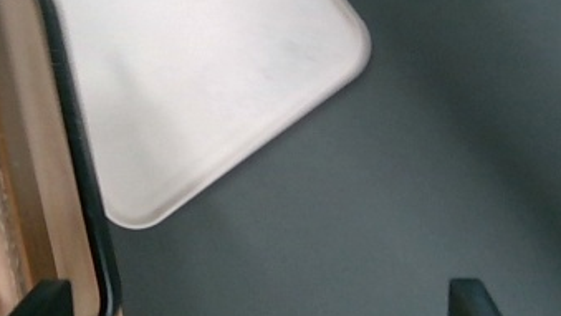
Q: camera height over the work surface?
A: The camera is at 552 mm.
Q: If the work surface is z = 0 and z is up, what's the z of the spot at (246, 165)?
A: Its height is 0 mm.
